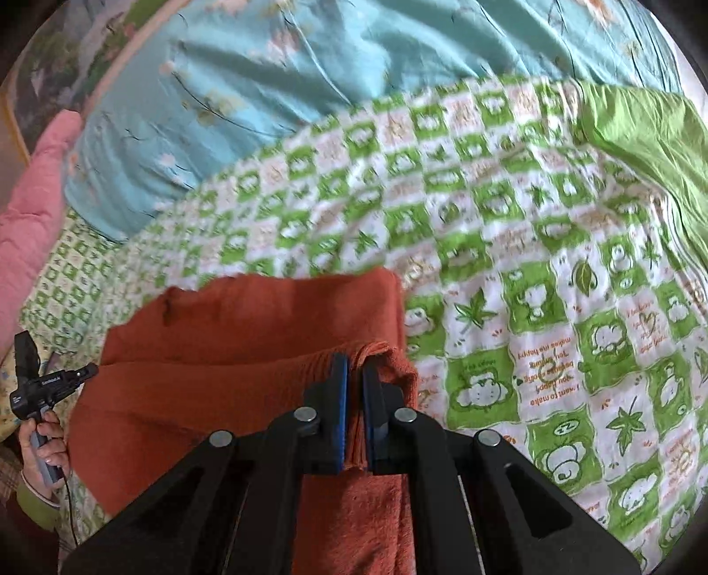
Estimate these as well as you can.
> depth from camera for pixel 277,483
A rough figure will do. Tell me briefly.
From where the picture was taken, pixel 277,483 is about 50 mm away.
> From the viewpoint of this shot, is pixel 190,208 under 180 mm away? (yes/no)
No
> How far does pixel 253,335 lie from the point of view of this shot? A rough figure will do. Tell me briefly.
Measured from the camera, pixel 253,335 is 211 mm away.
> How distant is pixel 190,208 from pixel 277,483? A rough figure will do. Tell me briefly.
Measured point to point, pixel 277,483 and pixel 190,208 are 446 mm apart.
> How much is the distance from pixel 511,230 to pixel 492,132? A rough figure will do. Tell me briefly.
Pixel 511,230 and pixel 492,132 are 145 mm apart.
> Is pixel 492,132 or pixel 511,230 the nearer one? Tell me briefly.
Between pixel 511,230 and pixel 492,132, the nearer to the camera turns out to be pixel 511,230.
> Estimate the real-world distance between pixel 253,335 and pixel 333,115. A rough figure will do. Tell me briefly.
Pixel 333,115 lies at a distance from pixel 253,335 of about 274 mm.
